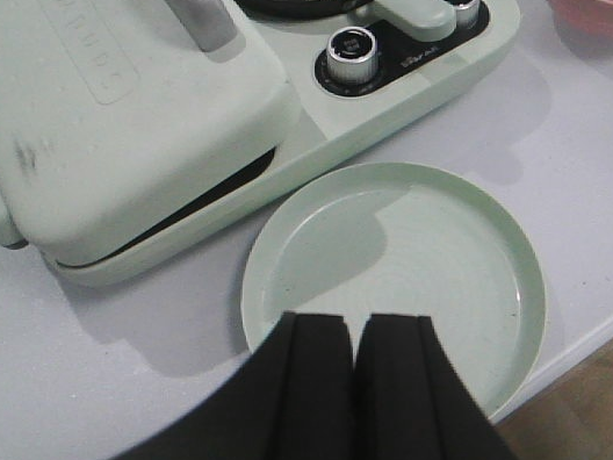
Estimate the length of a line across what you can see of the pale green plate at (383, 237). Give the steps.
Real span ≈ 18.2 cm
Edges: (260, 234), (545, 315)
Span in pixels = √((545 - 260)² + (315 - 234)²) = 296 px
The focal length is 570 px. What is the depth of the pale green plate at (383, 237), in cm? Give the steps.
Depth = focal length · real span / span in pixels = 570 · 18.2 / 296 = 35.0 cm
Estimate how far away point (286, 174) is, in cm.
35.1
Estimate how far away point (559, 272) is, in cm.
37.0
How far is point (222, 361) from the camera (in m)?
0.347
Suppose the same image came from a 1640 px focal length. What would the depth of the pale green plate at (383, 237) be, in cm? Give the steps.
Depth = focal length · real span / span in pixels = 1640 · 18.2 / 296 = 100.8 cm
